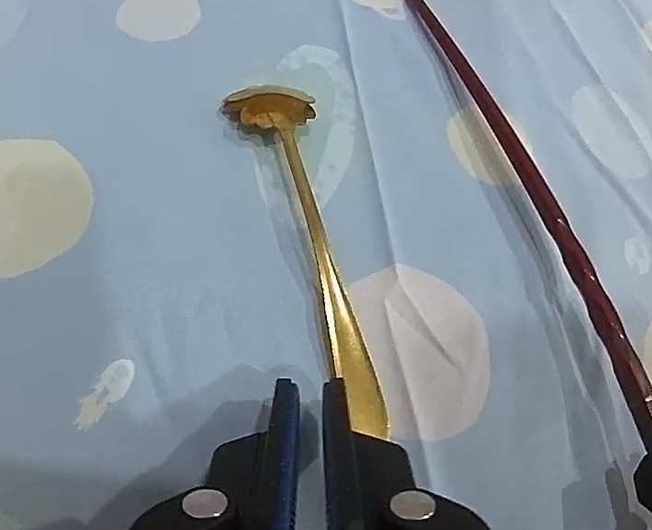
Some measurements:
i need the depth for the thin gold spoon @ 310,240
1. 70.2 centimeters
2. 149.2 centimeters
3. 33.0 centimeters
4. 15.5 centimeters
4. 15.5 centimeters
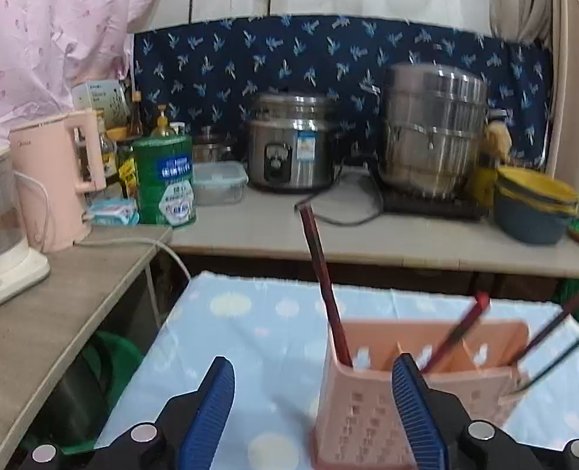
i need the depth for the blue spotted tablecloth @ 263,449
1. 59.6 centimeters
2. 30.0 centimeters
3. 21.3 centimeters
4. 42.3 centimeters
2. 30.0 centimeters
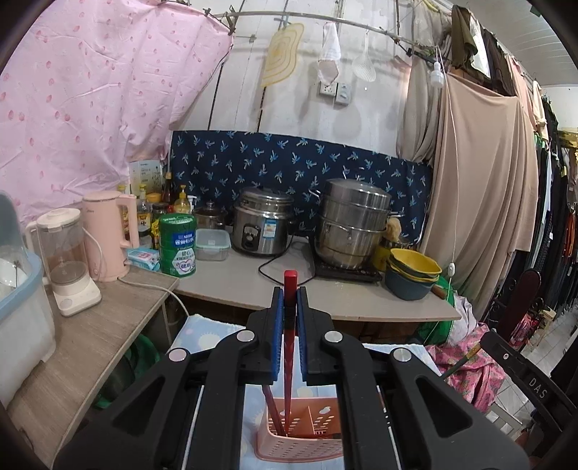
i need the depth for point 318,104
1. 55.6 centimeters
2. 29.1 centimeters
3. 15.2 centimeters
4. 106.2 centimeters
4. 106.2 centimeters
